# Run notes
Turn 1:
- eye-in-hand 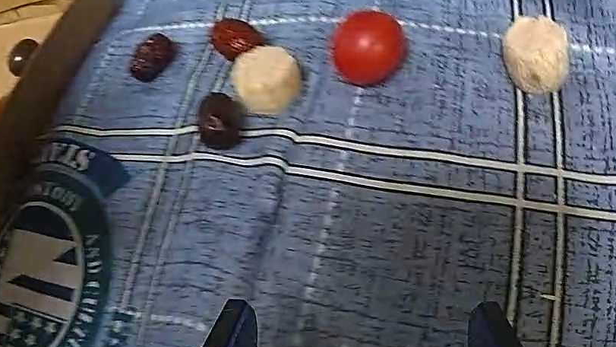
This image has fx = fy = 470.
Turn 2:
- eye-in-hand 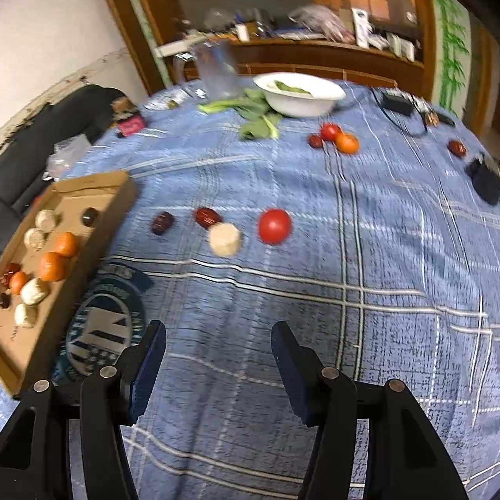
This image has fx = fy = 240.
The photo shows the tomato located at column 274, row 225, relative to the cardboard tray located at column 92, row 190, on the right.
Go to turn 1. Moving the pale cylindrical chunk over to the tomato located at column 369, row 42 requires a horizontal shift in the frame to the left.
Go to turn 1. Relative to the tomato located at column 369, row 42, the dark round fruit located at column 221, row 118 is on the left in the image.
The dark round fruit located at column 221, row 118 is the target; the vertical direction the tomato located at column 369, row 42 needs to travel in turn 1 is down.
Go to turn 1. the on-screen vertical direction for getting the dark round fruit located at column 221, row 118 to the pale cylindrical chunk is up
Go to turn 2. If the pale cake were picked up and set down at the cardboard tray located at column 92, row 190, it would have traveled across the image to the left.
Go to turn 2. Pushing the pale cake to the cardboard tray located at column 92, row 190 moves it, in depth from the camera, farther
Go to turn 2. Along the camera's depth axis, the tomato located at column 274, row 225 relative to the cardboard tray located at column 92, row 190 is closer.
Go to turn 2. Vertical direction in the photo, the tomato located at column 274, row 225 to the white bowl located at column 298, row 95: up.
